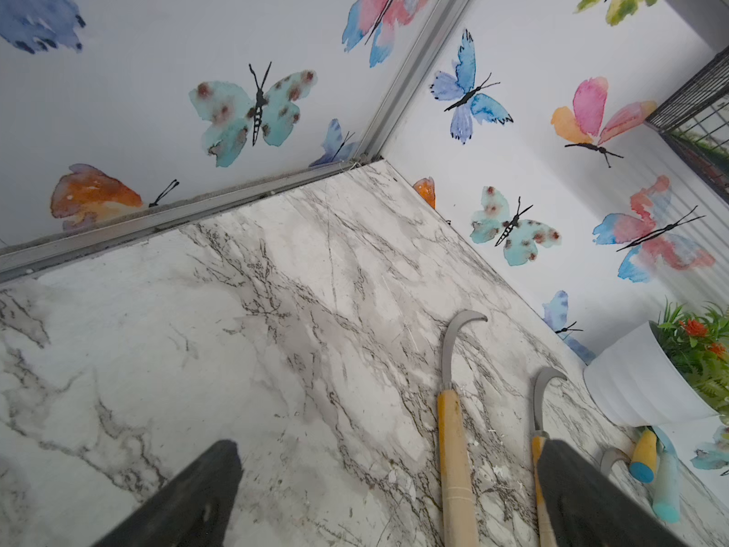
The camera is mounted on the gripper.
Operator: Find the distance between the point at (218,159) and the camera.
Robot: It's about 33.8 cm away.
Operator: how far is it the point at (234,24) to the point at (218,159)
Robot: My estimate is 12.0 cm.
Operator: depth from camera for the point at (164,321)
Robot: The point at (164,321) sits about 21.4 cm away.
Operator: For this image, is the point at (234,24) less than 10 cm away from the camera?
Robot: No.
